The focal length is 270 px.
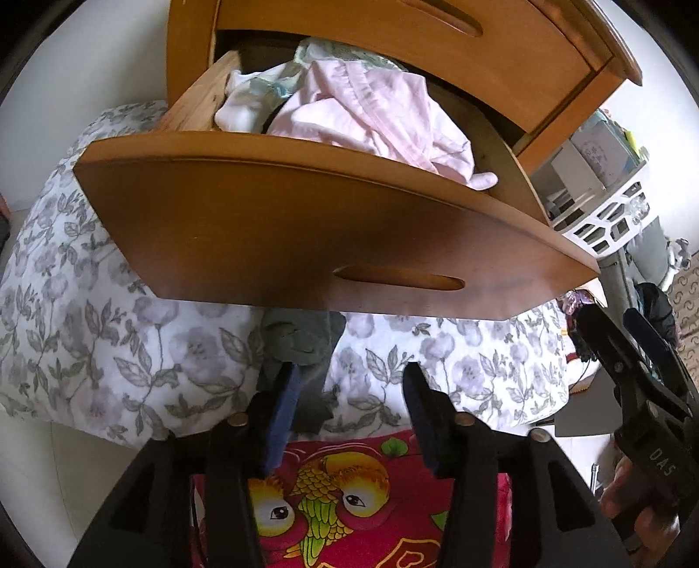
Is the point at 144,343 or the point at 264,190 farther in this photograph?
the point at 144,343

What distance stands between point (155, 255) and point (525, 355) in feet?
1.993

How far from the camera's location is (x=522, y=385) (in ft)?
1.424

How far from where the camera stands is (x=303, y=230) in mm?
122

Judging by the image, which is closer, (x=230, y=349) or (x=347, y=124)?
(x=347, y=124)

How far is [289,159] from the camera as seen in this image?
0.084 meters

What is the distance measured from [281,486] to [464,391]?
1.090 ft

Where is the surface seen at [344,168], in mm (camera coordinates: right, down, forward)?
(-1, -48, 90)

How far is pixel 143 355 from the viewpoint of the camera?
0.841 ft

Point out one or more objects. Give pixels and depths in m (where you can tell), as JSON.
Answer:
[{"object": "red patterned cloth", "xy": [350, 481], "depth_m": 0.162}, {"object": "floral sheet", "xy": [88, 332]}]

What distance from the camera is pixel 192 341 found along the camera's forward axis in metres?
0.286

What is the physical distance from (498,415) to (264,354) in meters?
0.400

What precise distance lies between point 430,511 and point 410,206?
19.8 centimetres

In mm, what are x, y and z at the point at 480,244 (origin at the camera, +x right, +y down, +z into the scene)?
(75, -32, 137)

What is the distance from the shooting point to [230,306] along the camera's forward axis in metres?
0.317

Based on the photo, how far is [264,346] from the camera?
30.9 centimetres

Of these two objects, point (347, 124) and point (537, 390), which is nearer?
point (347, 124)

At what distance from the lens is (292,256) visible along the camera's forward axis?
0.143 metres
